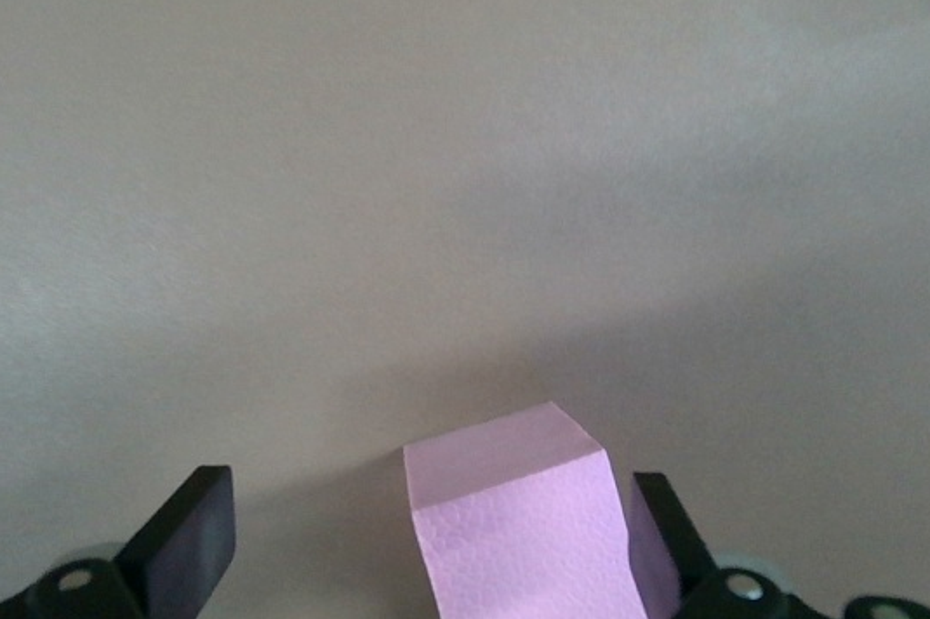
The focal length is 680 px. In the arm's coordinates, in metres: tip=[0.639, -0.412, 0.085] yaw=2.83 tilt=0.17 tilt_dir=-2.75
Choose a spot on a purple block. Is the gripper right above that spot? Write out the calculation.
Purple block: pixel (517, 517)
Going straight down, the gripper lands at: (418, 425)
Error right in the image ≈ 0.025 m
Error up in the image ≈ -0.014 m
Image right, in the arm's axes = (cos(yaw), sin(yaw)) = (cos(2.83), sin(2.83)) = (-0.952, 0.307)
Image up, in the arm's axes = (-sin(yaw), cos(yaw)) = (-0.307, -0.952)
Move = error right × image right + error up × image up = 0.025 × (-0.952, 0.307) + (-0.014) × (-0.307, -0.952) = (-0.020, 0.021) m
New position = tip + move = (0.639, -0.412) + (-0.020, 0.021) = (0.619, -0.391) m
Distance to move = √((-0.020)² + 0.021²) = 0.029 m
Lined up (within 0.02 m)? 0.029 ≥ 0.02, so no
